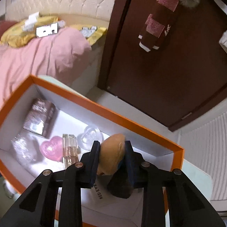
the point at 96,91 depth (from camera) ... 895mm.
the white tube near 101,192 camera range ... 120mm.
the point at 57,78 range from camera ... 375mm.
